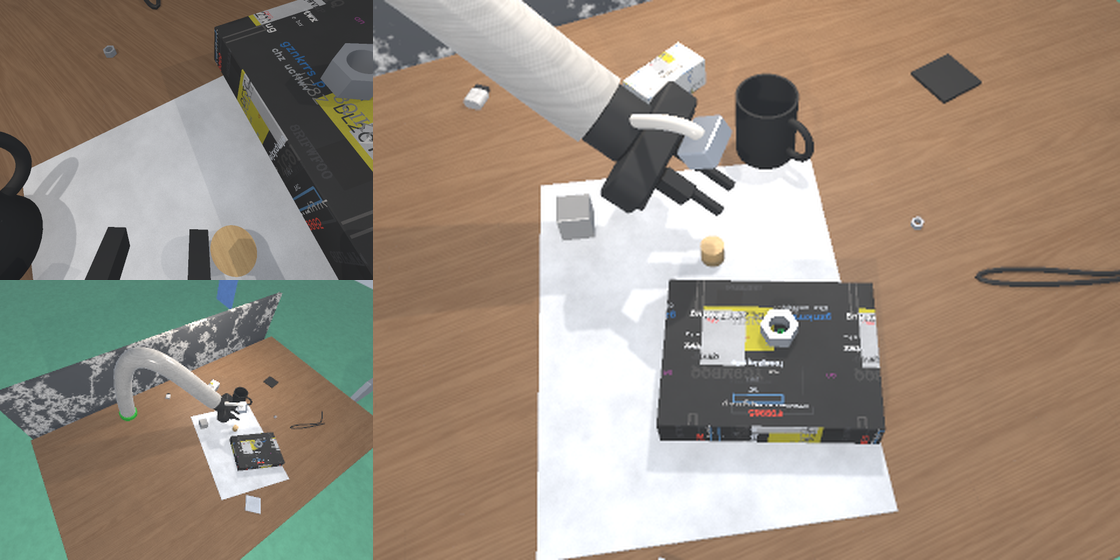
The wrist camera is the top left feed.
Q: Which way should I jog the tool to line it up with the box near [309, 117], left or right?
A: right
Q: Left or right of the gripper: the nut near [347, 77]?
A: right
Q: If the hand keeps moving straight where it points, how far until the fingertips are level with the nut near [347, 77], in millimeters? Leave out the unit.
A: 75
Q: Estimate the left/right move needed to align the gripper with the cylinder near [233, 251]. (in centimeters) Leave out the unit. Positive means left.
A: -3.8
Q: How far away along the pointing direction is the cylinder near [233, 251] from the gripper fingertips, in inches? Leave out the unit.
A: 0.7
